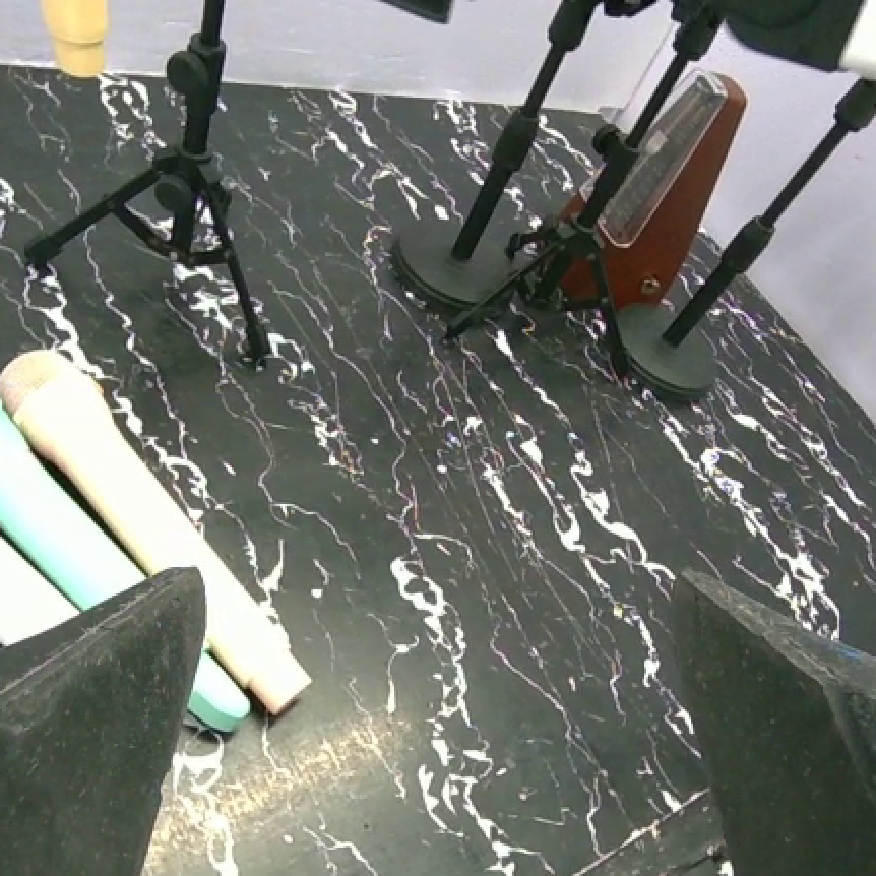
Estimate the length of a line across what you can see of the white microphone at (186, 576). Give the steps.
True span ~ 23.2 cm
Opposite edges: (19, 356), (285, 705)
Span in pixels = sqrt((285 - 19)**2 + (705 - 356)**2) = 439 px
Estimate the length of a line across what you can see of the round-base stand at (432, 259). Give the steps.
True span ~ 9.1 cm
Opposite edges: (394, 240), (494, 290)
Span in pixels = sqrt((494 - 394)**2 + (290 - 240)**2) = 112 px
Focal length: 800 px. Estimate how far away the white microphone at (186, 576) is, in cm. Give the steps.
Distance = focal length * true span / span in pixels = 800 * 23.2 / 439 = 42.3 cm
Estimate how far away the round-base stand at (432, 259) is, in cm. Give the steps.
Distance = focal length * true span / span in pixels = 800 * 9.1 / 112 = 65.0 cm
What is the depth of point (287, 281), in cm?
59.5
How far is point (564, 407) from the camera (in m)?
0.631
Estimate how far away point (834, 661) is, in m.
0.099
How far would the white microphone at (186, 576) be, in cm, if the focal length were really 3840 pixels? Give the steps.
Distance = focal length * true span / span in pixels = 3840 * 23.2 / 439 = 202.9 cm
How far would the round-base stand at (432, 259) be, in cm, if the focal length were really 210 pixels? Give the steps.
Distance = focal length * true span / span in pixels = 210 * 9.1 / 112 = 17.1 cm
